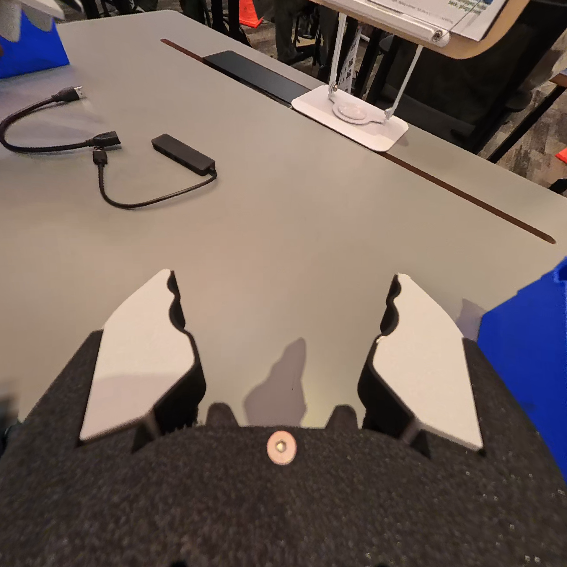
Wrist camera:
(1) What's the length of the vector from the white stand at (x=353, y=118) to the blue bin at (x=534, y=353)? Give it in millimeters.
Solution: 498 millimeters
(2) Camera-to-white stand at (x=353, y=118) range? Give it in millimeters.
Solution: 488 millimeters
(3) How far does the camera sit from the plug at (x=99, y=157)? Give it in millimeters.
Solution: 324 millimeters
